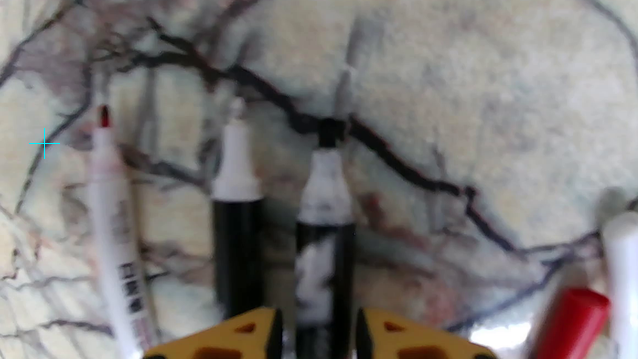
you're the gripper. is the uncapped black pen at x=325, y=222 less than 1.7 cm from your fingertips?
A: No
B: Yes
A
